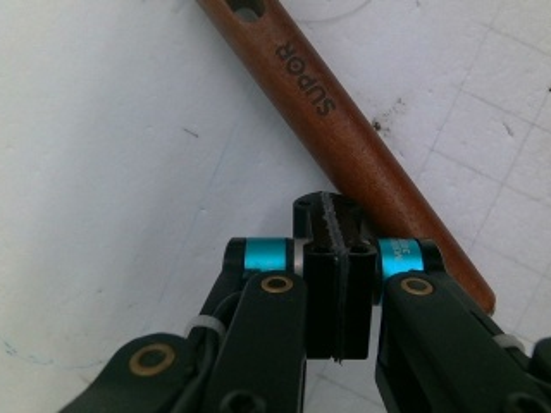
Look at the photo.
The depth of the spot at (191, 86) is 116 millimeters.
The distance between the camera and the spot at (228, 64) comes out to 114 millimeters.
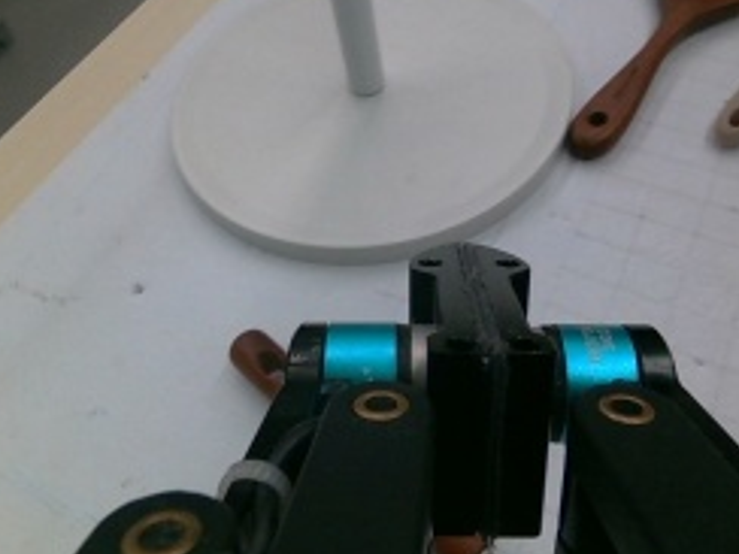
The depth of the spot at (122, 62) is 414 millimeters.
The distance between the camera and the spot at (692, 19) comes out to 334 millimeters.
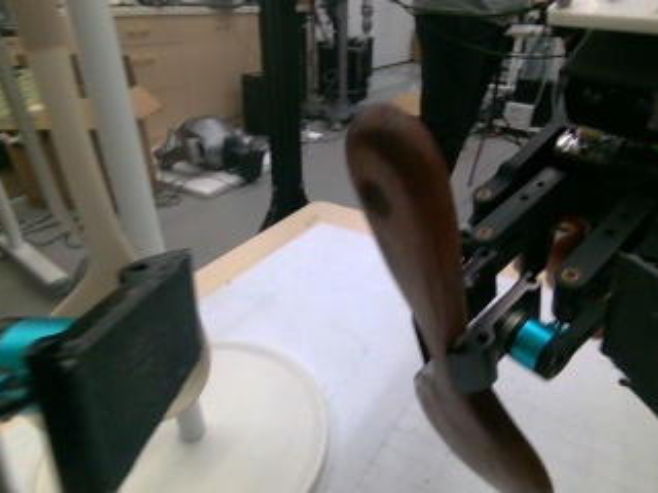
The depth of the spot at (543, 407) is 380 millimeters.
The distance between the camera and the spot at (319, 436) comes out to 346 millimeters.
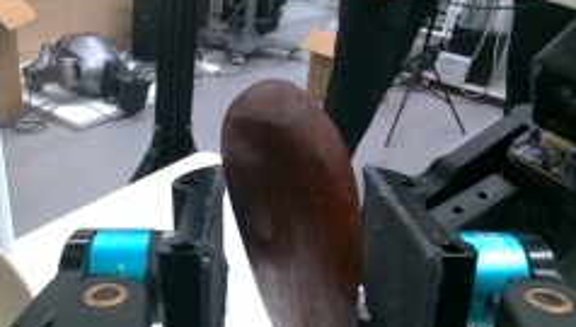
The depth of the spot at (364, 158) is 2432 millimeters.
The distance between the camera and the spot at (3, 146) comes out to 1971 millimeters.
